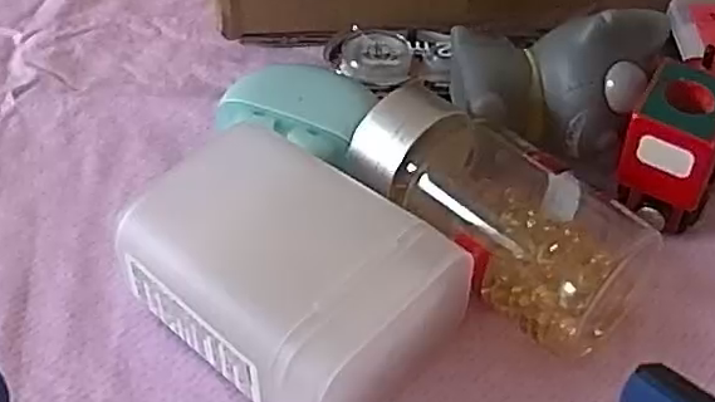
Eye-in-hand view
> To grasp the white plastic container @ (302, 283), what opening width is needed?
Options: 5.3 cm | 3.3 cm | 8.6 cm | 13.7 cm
8.6 cm
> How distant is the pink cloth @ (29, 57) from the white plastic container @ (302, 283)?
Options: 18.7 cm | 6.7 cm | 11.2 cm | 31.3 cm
18.7 cm
